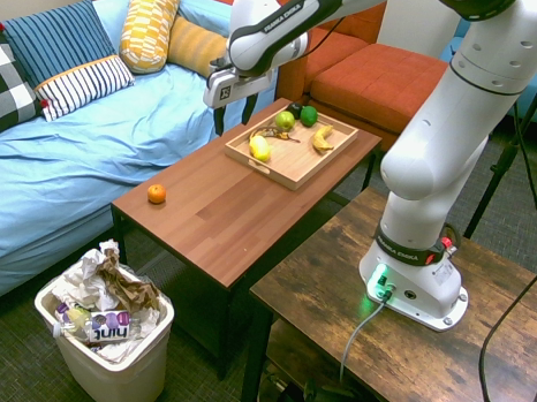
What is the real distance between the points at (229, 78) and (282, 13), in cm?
25.0
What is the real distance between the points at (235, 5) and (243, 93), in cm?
21.7
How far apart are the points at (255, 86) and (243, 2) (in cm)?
22.7
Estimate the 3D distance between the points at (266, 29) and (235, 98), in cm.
26.7
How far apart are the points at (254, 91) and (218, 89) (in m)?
0.130
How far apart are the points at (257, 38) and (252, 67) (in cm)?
5.6
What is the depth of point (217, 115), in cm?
110.5
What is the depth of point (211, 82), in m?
1.016
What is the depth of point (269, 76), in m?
1.122
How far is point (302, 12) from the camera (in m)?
0.785
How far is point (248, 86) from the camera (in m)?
1.090
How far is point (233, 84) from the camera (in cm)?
105.2
